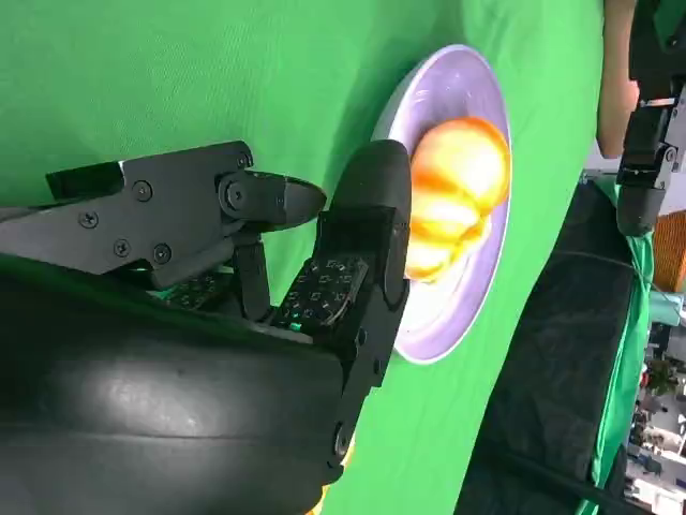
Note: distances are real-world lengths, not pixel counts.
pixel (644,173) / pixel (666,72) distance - 7 cm.
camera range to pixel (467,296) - 38 cm.
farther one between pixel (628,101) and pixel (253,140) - Pixel (628,101).
